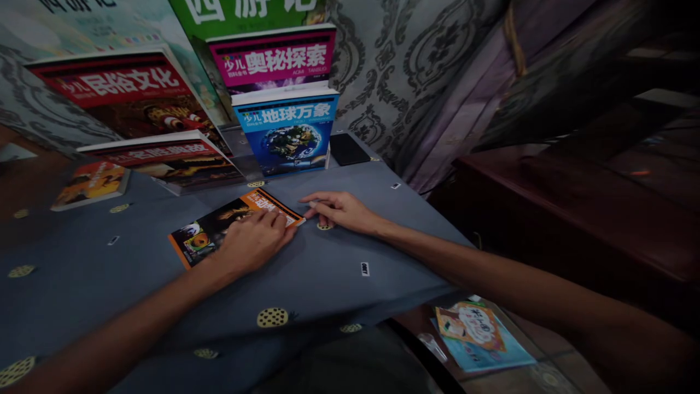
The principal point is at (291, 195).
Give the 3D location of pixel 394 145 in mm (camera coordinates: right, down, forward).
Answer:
(512, -334, 859)

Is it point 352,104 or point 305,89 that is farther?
point 352,104

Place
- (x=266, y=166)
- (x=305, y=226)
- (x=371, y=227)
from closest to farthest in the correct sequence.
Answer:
1. (x=371, y=227)
2. (x=305, y=226)
3. (x=266, y=166)

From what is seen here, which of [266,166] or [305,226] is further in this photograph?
[266,166]

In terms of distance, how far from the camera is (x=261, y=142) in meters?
0.303

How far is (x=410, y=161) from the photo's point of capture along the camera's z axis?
87.0 cm

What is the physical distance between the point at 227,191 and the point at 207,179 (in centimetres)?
5.5

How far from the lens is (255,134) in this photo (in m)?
0.285

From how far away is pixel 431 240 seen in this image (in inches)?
8.77

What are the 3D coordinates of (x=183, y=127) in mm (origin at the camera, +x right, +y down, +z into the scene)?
(-177, -149, 282)

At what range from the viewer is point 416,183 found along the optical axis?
0.950m

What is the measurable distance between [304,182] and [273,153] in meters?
0.105

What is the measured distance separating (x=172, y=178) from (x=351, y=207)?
0.352 m

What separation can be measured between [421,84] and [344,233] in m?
0.761

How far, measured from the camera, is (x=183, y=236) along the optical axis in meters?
0.314

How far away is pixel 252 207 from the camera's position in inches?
13.54

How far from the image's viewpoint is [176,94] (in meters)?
0.232

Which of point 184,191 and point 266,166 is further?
point 184,191

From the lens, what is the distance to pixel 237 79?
0.759ft

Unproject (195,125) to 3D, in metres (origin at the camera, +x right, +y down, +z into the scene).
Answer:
(-0.157, -0.153, 0.282)

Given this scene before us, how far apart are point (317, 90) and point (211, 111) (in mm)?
187

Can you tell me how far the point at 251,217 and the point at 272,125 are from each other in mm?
193

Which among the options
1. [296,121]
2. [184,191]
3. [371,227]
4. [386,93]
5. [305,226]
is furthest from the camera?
[386,93]
